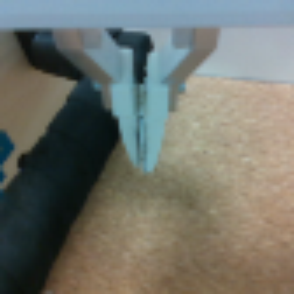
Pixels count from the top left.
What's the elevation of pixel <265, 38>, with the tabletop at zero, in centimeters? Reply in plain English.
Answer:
Its height is 4.4 centimetres.
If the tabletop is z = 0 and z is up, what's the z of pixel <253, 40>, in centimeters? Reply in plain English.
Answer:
Its height is 4.1 centimetres.
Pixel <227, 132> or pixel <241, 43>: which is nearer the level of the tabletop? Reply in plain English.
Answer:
It's pixel <227, 132>.
